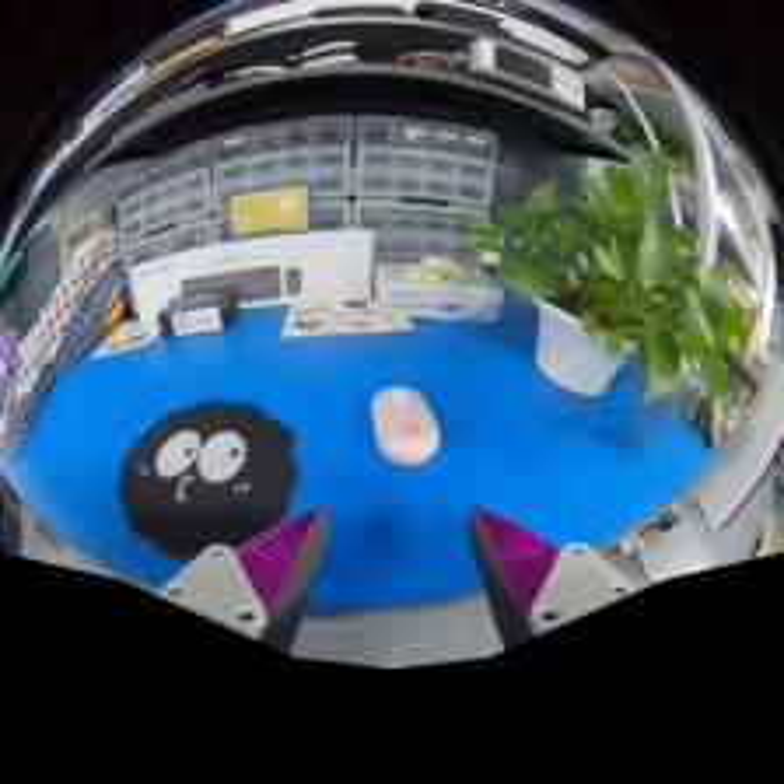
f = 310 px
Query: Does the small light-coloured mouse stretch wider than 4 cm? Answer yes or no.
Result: Yes.
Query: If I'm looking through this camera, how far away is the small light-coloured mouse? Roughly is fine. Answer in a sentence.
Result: Looking through the camera, the small light-coloured mouse is about 28 cm away.
